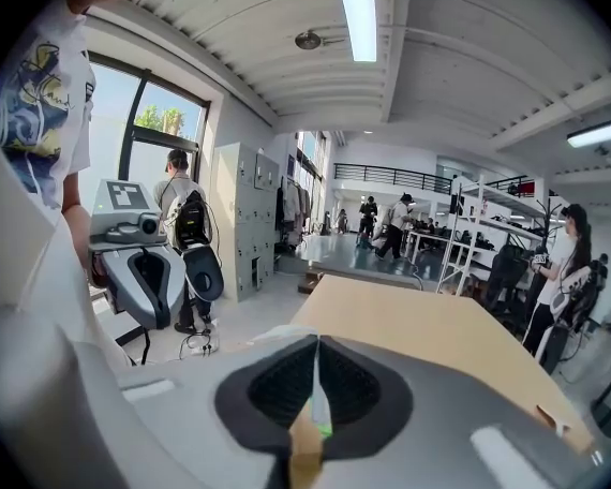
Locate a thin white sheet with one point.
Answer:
[315, 395]

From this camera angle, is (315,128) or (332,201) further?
(332,201)

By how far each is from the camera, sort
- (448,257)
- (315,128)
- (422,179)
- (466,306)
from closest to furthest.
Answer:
1. (466,306)
2. (448,257)
3. (315,128)
4. (422,179)

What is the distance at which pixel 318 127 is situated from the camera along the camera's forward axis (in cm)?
234.9

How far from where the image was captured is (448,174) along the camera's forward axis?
12.647 ft

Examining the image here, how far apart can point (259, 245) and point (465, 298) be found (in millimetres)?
2223

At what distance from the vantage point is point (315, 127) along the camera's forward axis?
2.360 m

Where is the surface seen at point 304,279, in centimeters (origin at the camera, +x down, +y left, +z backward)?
(56.2, 1.2, -256.0)

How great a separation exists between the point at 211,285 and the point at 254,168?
1389mm

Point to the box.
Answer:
(307, 446)

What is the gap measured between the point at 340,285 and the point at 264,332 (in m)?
1.049

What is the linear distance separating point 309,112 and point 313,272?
271.8 centimetres

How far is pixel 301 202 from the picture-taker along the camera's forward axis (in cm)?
337.5

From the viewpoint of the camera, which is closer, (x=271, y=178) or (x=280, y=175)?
(x=271, y=178)

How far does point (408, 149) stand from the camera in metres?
3.963

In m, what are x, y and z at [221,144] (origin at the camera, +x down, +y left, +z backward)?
(-1.240, 1.050, -1.739)

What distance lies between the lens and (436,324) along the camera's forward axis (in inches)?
19.98

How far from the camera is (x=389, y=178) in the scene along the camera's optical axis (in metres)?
4.340

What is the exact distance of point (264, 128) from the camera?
2.447 meters
